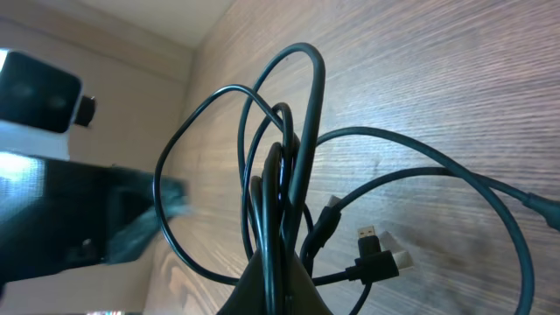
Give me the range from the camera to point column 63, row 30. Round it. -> about 0.71 metres
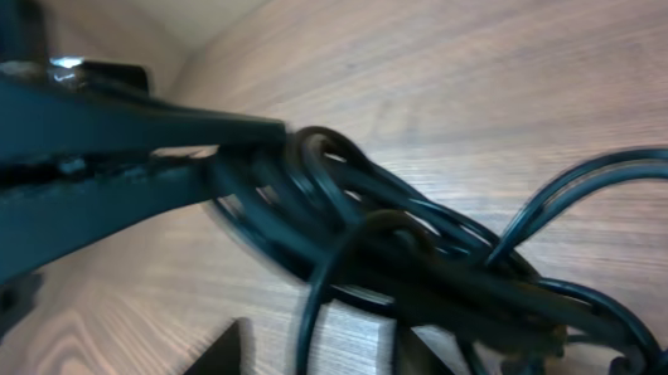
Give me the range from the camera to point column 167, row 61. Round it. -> about 0.82 metres
